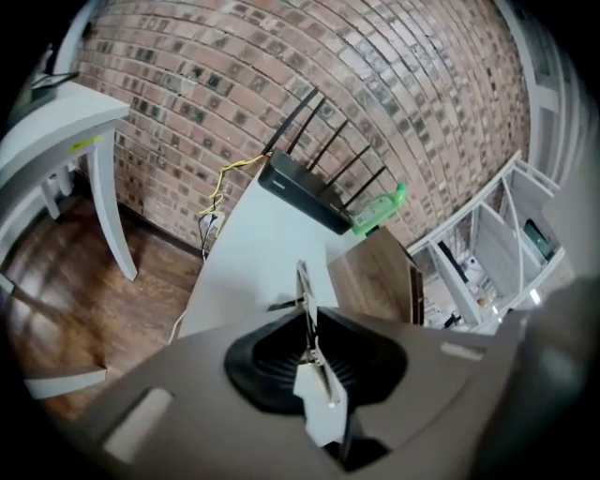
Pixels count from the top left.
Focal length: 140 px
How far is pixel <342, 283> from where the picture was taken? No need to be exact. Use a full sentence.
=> The scene depth at pixel <342, 283> is 21cm.
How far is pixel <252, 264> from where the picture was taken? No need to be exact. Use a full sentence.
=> The scene depth at pixel <252, 264> is 15cm.
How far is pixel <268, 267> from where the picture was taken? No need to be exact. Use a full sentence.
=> The scene depth at pixel <268, 267> is 16cm.
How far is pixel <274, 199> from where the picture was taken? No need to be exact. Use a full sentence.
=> The scene depth at pixel <274, 199> is 25cm.
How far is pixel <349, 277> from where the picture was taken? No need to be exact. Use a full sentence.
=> The scene depth at pixel <349, 277> is 20cm.
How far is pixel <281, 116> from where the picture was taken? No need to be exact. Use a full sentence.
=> The scene depth at pixel <281, 116> is 34cm.
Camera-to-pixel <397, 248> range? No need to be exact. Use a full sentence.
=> From the lens, pixel <397, 248> is about 16cm away.
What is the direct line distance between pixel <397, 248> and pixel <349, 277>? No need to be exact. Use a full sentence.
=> The Euclidean distance from pixel <397, 248> to pixel <349, 277> measures 8cm.
